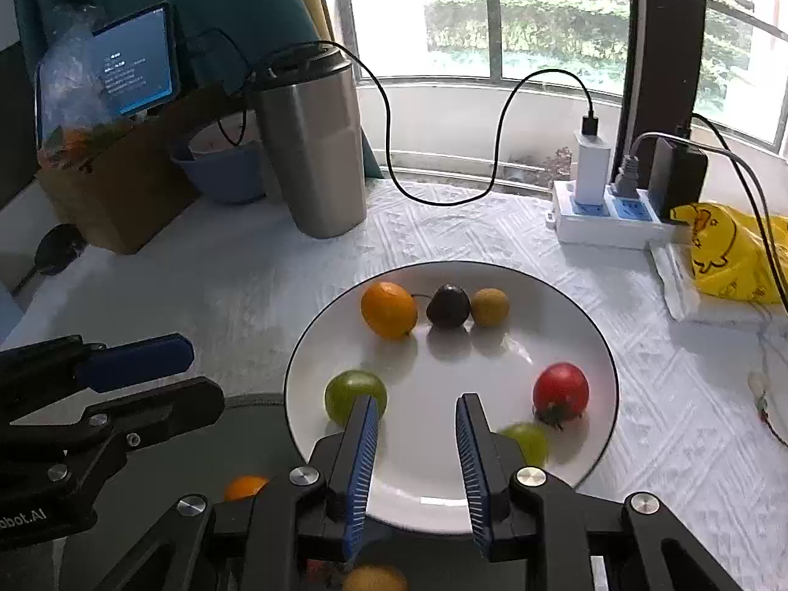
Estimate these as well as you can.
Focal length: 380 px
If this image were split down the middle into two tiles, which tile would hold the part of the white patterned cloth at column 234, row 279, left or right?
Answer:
left
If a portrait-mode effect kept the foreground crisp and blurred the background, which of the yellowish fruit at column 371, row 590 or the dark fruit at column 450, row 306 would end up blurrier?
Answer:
the dark fruit
